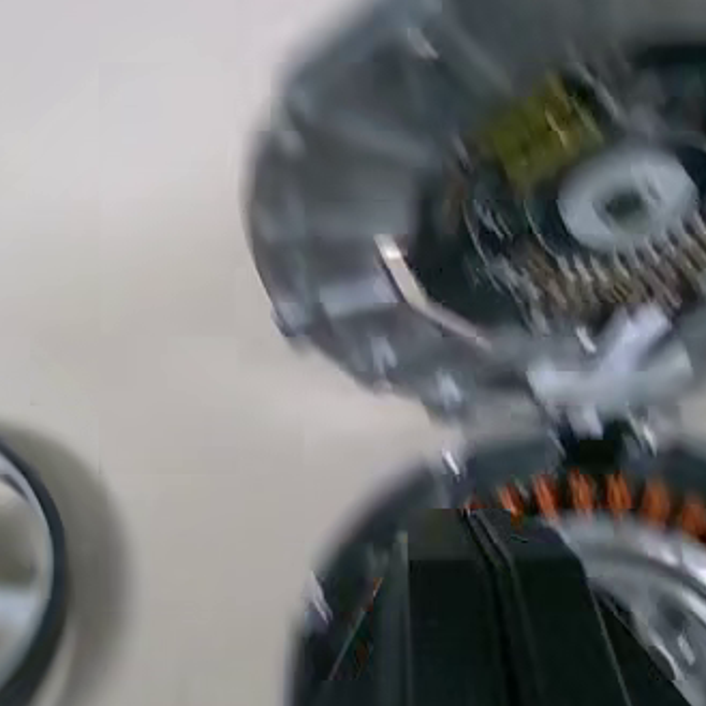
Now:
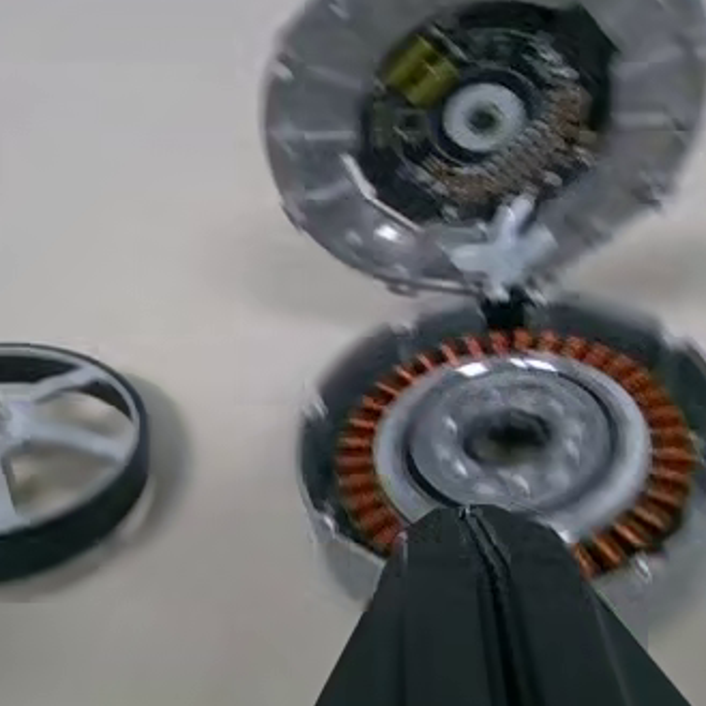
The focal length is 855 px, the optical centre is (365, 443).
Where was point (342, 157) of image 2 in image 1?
[381, 247]
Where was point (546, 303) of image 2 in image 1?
[659, 445]
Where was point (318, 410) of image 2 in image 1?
[320, 614]
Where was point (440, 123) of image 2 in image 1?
[552, 204]
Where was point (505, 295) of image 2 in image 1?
[599, 426]
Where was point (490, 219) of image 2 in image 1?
[598, 332]
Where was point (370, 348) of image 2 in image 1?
[396, 500]
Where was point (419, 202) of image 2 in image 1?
[494, 308]
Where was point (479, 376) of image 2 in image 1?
hidden
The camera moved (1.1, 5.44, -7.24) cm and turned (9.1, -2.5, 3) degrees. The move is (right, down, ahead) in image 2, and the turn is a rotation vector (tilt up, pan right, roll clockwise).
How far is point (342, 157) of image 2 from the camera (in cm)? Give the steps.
In image 1: (381, 247)
Lens distortion: small
Without the rotation = (381, 247) rotated by (-9.1, 2.5, -3) degrees = (411, 384)
Disparity in y = 384 - 157 = 227 px
Pixels from centre = 384 - 443 = -59 px
Depth = (focal length × move down - pixels from centre × move ahead) / disparity = (855 × 5.44 - (-59) × (-7.24)) / 227 = (4651.2 - 427.16) / 227 = 4224.04 / 227 = 18.6 cm
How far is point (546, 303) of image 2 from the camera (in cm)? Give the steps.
In image 1: (659, 445)
Lens distortion: small
Without the rotation = (659, 445) rotated by (-9.1, 2.5, -3) degrees = (708, 566)
Disparity in y = 566 - 303 = 263 px
Pixels from centre = 566 - 443 = 123 px
Depth = (focal length × move down - pixels from centre × move ahead) / disparity = (855 × 5.44 - 123 × (-7.24)) / 263 = (4651.2 - (-890.52)) / 263 = 5541.72 / 263 = 21.1 cm
